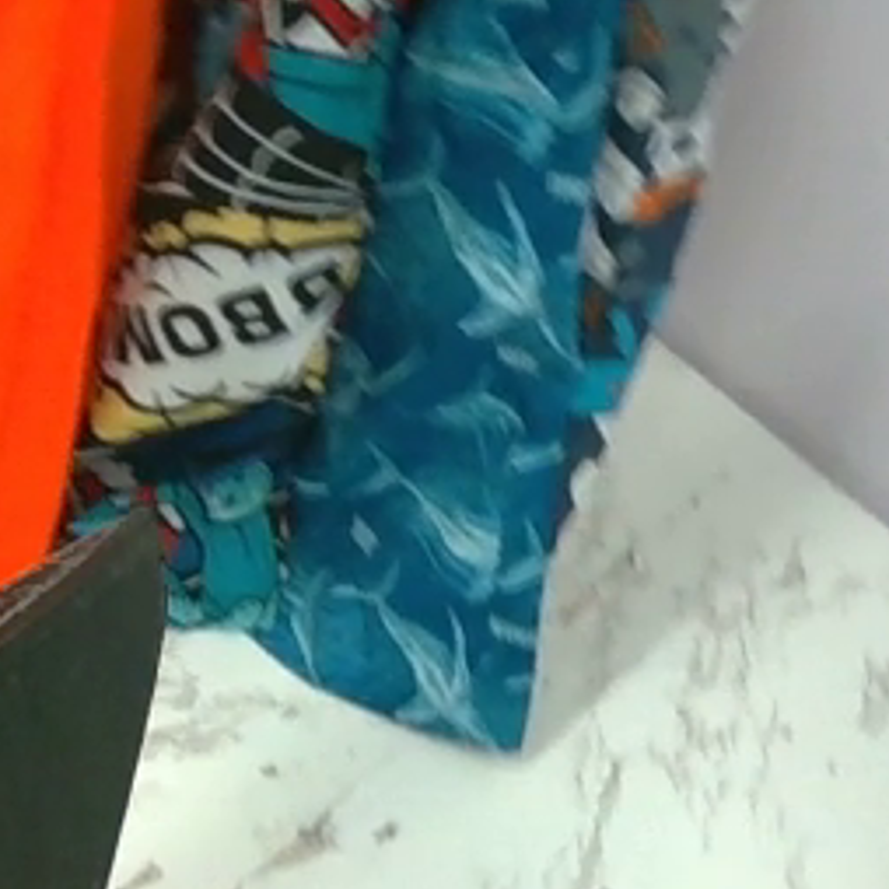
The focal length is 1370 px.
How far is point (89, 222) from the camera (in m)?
0.50
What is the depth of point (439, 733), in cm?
62.3
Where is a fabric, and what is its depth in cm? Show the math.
Position in the image: (533, 218)
Edge pixels: (396, 90), (697, 155)
Apparent size = √((697 − 396)² + (155 − 90)²) = 308 px
Physical size ≈ 11.3 cm
Distance from the camera = focal length × physical size / apparent size = 1370 × 11.3 / 308 = 50.3 cm
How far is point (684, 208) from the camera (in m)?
0.53
